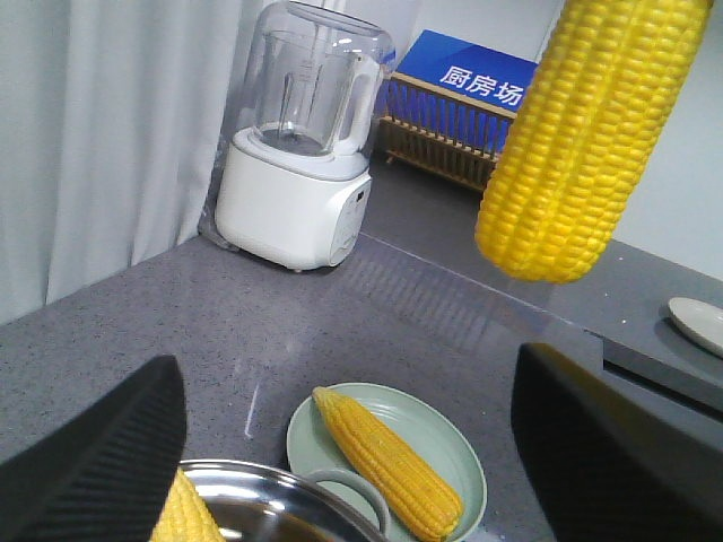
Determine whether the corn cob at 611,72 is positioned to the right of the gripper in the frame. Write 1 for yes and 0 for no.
1
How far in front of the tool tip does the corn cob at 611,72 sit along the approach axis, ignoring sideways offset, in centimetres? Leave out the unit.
6.4
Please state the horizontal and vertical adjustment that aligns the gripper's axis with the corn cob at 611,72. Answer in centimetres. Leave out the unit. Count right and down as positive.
7.6, -6.0
